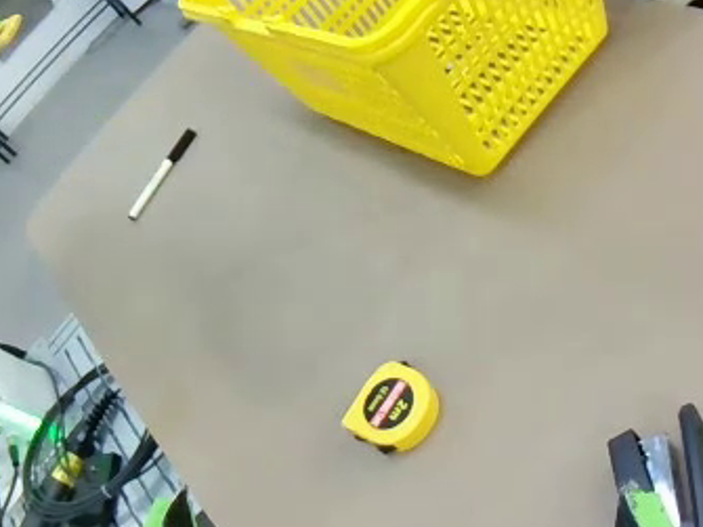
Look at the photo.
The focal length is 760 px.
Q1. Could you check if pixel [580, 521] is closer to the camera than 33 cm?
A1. Nope

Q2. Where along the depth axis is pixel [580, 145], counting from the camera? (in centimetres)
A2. Approximately 58.3 cm

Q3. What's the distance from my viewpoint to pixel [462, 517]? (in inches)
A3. Approximately 18.3 in

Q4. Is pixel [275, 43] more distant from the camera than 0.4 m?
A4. Yep

